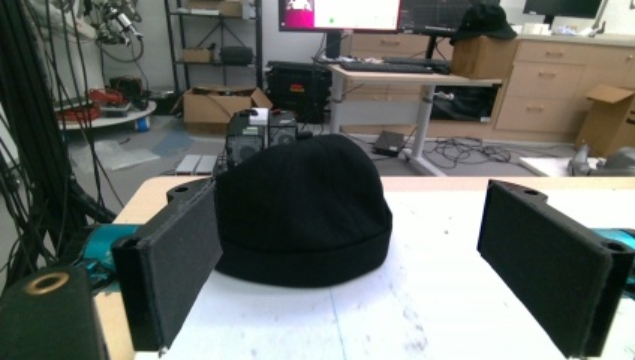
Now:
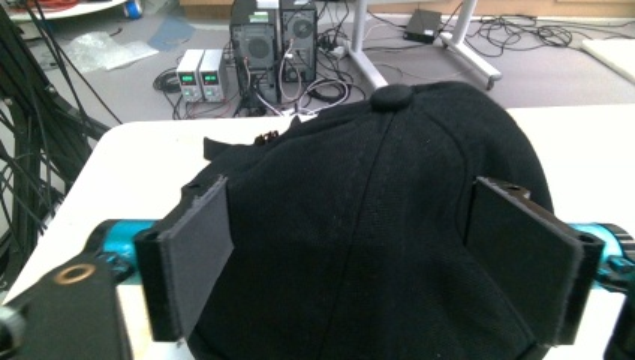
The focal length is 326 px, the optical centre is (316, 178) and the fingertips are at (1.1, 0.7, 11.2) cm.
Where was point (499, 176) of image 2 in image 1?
[348, 166]
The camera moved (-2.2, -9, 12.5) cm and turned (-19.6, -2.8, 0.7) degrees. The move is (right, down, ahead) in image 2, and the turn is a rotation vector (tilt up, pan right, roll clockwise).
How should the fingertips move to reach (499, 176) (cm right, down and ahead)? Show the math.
In image 1: (348, 166)
Lens distortion: small
With the camera's turn undone = (348, 166) rotated by (19.6, 2.8, -0.7) degrees = (367, 47)
Shift in x = 367 - 499 = -132 px
Pixels from centre = 367 - 316 = 51 px
Depth = (focal length * move right - pixels from centre * move ahead) / shift = (326 * (-2.2) - 51 * 12.5) / (-132) = (-717.2 - 637.5) / (-132) = -1354.7 / (-132) = 10.3 cm
Right of the camera = (x - centre x) * depth / focal length = (499 - 316) * 10.3 / 326 = 5.8 cm
Down from the camera = (y - centre y) * depth / focal length = (176 - 178) * 10.3 / 326 = -0.1 cm
From the fingertips = (right, down, depth) - fingertips = (5.8, -0.1, 10.3) - (1.1, 0.7, 11.2) = (4.7, -0.8, -0.9) cm
Would closing now pinch that exact spot? maybe
